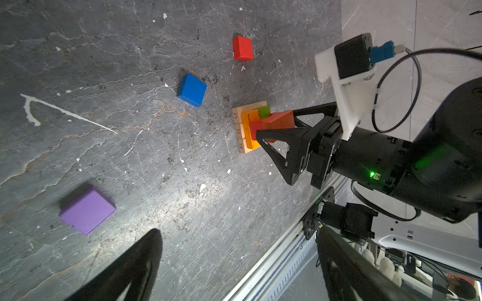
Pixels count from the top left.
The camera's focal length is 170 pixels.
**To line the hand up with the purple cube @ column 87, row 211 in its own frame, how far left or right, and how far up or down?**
left by 14.4 cm and down by 3.9 cm

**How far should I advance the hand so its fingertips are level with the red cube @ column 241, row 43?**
24.6 cm

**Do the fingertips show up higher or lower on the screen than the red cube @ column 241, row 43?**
lower

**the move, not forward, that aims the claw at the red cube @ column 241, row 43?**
right by 0.6 cm and up by 9.9 cm

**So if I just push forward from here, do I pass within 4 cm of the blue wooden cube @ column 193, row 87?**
no

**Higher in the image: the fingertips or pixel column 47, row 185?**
pixel column 47, row 185

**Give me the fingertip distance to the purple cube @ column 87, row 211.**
15.9 cm

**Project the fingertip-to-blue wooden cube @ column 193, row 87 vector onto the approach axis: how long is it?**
16.7 cm

